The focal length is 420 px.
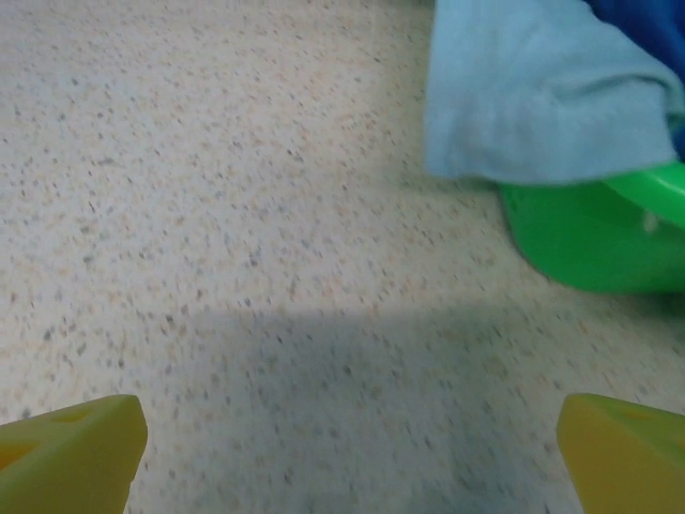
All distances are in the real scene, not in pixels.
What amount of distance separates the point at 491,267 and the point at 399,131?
99mm

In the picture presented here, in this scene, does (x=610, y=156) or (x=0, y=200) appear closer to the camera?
(x=610, y=156)

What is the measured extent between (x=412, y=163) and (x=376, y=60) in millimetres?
96

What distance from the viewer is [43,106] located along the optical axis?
23.9 cm

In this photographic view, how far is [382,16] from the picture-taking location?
12.21 inches

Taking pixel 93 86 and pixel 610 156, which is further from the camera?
pixel 93 86

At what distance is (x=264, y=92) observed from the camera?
256 mm

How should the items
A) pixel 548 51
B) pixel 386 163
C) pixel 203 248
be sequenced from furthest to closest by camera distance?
pixel 386 163
pixel 203 248
pixel 548 51

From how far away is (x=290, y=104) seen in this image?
0.252 metres

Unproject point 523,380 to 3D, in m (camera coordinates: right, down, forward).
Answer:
(0.074, 0.049, 0.171)

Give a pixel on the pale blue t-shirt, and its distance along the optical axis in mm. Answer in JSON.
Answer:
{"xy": [535, 96], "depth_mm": 108}

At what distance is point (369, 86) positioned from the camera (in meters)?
0.265

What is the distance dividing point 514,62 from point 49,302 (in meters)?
0.197

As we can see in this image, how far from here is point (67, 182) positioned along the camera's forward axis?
8.30 inches

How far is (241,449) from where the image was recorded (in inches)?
5.95

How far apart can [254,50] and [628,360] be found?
0.277 m

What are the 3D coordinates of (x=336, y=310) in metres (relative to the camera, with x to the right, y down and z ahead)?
(-0.003, 0.021, 0.183)

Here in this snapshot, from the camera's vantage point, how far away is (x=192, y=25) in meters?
0.291
